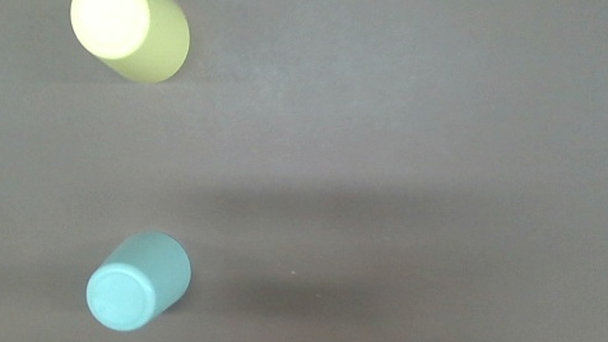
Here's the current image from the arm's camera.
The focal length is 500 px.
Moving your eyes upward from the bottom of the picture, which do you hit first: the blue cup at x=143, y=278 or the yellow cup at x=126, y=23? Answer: The blue cup.
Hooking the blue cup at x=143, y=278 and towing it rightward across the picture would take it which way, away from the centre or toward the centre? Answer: Toward the centre.
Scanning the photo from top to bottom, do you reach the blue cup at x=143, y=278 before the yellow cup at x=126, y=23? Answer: No.
